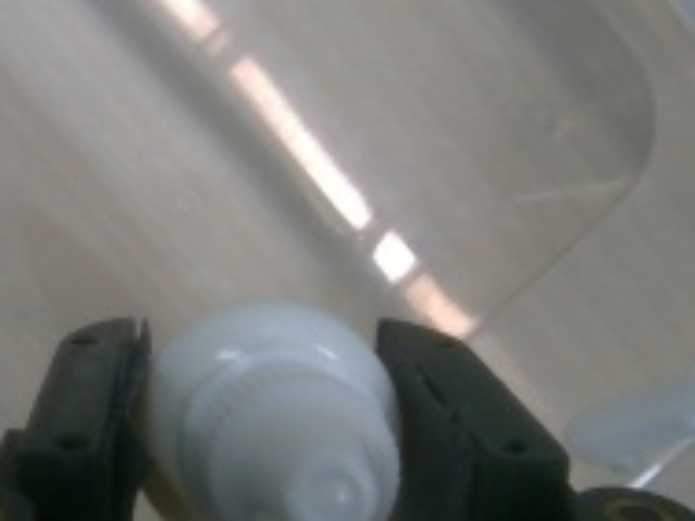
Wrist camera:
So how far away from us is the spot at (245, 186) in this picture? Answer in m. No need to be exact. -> Maybe 0.20 m.
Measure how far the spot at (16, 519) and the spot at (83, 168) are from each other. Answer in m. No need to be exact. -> Best guess: 0.14 m.
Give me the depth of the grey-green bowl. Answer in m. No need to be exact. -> I don't see the grey-green bowl anywhere in the frame.
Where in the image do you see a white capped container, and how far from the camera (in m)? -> (268, 430), 0.07 m
